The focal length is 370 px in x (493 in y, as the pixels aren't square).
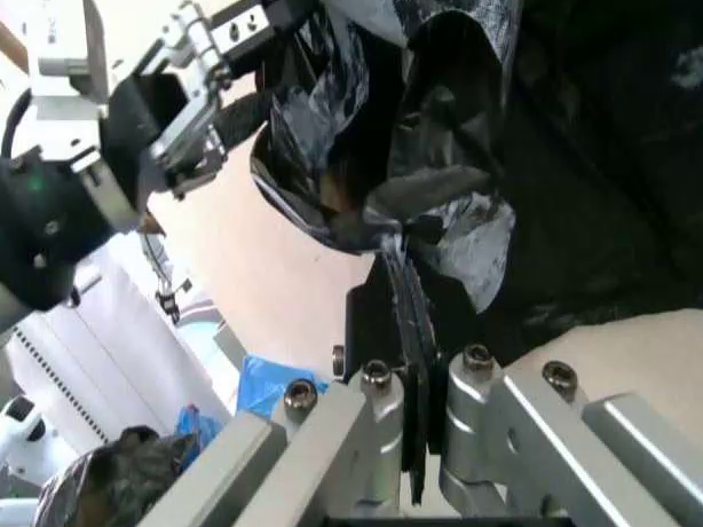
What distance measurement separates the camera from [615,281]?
0.951ft

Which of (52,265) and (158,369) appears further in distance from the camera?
(158,369)

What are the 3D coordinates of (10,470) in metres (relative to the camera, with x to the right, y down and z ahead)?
(-1.525, 0.694, 1.643)

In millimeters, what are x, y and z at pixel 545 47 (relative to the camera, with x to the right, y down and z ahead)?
(132, -110, 251)

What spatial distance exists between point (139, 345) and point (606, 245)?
1.145 metres

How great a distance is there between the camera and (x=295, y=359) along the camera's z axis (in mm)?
630

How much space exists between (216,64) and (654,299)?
0.337 metres

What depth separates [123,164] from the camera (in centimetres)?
19.6

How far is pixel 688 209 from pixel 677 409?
18.0 centimetres

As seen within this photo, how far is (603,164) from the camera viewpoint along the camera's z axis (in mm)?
266

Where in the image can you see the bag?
[437, 186]

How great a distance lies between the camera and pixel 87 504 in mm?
730

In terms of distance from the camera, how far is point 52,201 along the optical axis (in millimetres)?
185

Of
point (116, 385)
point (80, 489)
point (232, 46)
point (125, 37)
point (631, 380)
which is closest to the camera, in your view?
point (232, 46)

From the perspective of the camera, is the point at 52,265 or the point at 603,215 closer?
the point at 52,265

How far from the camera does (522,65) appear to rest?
0.860 feet

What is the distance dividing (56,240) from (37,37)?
81mm

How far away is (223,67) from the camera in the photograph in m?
0.181
